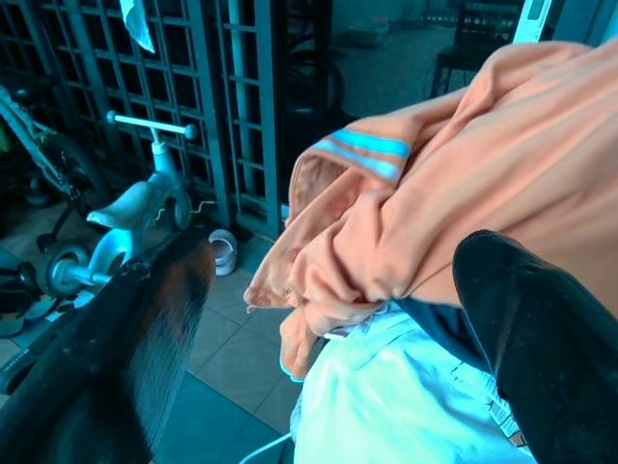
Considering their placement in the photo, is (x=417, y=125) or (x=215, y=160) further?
(x=215, y=160)

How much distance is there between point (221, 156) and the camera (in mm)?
1199

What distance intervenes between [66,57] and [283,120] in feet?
2.929

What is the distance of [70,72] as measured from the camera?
1.404 m

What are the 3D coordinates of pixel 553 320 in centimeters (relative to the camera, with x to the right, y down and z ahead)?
(4.1, 1.5, 6.8)

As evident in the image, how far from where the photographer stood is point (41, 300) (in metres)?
1.106

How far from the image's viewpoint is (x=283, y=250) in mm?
273

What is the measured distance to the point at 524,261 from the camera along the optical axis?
0.267 feet

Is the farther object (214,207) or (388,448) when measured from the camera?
(214,207)

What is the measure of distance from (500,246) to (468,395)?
17.7 centimetres

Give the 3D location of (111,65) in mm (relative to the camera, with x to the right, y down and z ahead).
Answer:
(-675, -548, 1285)

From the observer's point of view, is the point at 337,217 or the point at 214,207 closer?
the point at 337,217

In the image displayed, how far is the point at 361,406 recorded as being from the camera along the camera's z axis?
10.39 inches

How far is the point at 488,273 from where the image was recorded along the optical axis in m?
0.089

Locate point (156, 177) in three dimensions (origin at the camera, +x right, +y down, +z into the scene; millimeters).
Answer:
(-472, -161, 1162)

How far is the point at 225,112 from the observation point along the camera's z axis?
1147mm

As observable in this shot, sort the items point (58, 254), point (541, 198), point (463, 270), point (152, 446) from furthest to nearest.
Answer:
point (58, 254)
point (541, 198)
point (463, 270)
point (152, 446)

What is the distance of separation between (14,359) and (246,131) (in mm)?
811

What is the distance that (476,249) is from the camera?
0.321ft

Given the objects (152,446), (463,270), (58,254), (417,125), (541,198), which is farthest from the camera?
(58,254)

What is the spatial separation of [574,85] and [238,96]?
1.037 metres

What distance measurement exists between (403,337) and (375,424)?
0.192ft

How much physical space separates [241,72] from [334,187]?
94.0 centimetres
